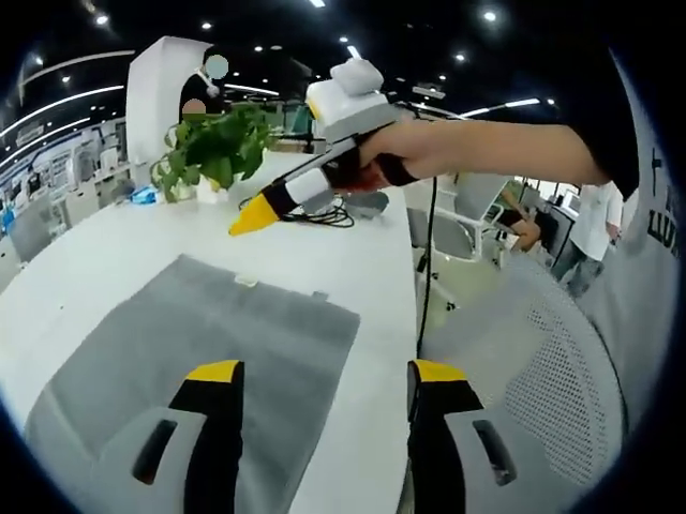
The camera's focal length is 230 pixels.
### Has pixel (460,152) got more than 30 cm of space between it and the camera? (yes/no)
No.

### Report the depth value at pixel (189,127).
45.2 cm.

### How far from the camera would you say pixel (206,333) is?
23.9 cm.

